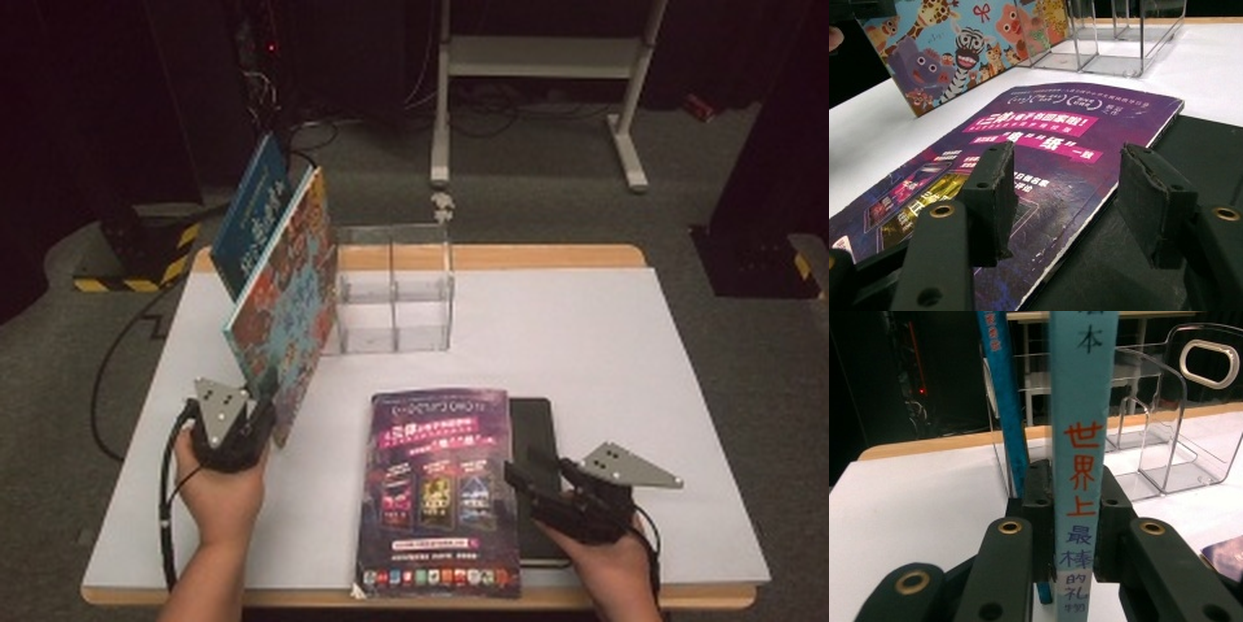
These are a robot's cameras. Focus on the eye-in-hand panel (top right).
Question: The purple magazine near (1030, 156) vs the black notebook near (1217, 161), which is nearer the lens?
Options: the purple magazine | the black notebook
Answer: the black notebook

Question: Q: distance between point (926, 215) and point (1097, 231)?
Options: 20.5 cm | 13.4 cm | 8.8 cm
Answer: 8.8 cm

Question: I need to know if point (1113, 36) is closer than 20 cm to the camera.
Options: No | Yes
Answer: No

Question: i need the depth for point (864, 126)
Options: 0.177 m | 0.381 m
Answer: 0.381 m

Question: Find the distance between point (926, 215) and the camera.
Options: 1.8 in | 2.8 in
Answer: 2.8 in

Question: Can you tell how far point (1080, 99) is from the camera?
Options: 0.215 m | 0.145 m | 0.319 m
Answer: 0.215 m

